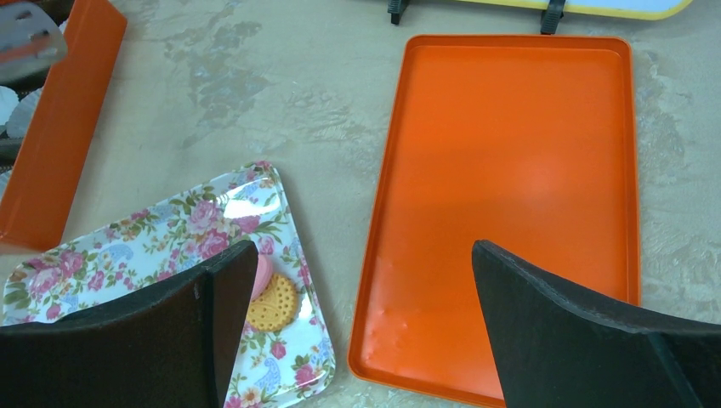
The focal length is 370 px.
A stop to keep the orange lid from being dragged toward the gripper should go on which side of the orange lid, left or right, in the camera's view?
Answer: Left
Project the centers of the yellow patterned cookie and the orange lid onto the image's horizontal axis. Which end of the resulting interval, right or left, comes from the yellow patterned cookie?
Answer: Left
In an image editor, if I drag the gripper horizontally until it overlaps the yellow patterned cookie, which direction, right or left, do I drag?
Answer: Left
